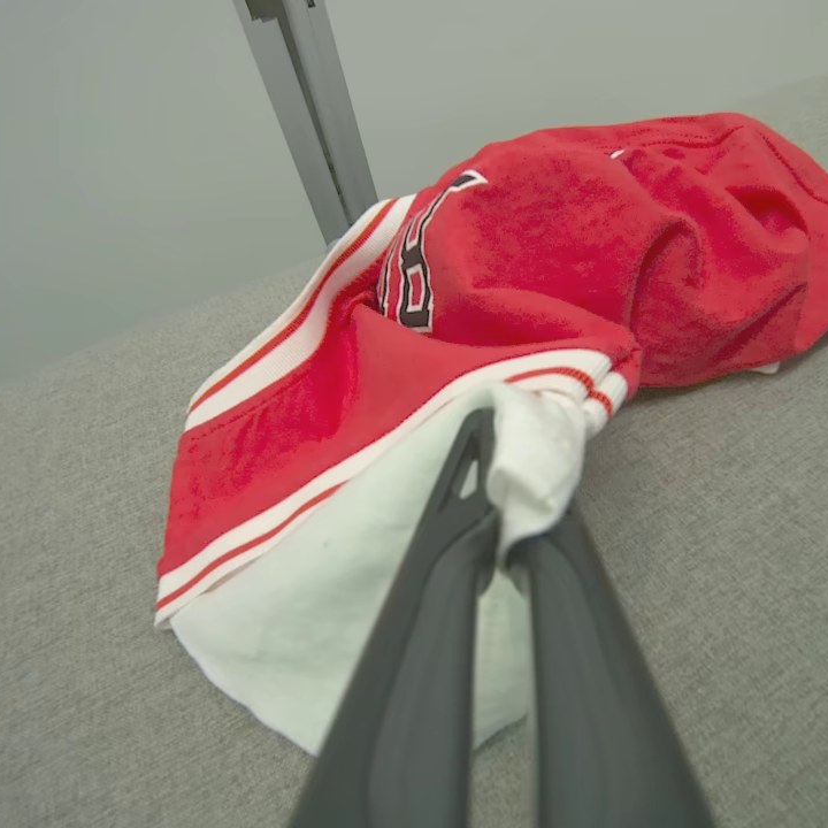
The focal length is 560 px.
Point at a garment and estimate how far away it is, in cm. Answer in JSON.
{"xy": [625, 257], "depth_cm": 18.0}
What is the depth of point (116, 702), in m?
0.160
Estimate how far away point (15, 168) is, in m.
0.475
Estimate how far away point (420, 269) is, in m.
0.192
